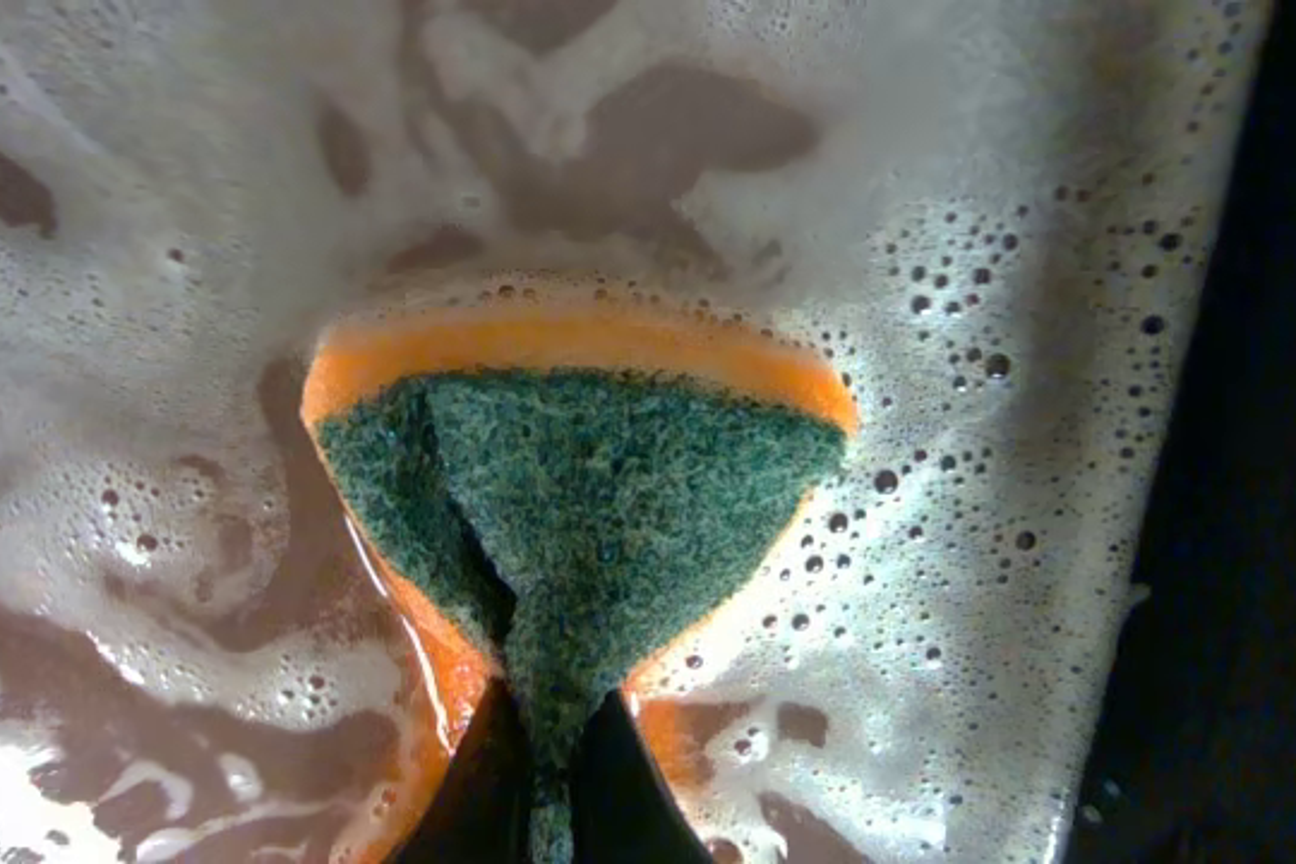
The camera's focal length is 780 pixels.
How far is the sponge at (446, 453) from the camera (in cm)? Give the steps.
Actual span ≈ 5.2 cm
Edges: (314, 362), (692, 621)
Span in pixels = sqrt((692 - 314)^2 + (621 - 362)^2) = 458 px
Distance from the camera = focal length * actual span / span in pixels = 780 * 5.2 / 458 = 8.9 cm
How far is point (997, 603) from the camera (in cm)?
9.4
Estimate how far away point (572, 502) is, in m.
0.084
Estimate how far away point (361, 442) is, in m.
0.084
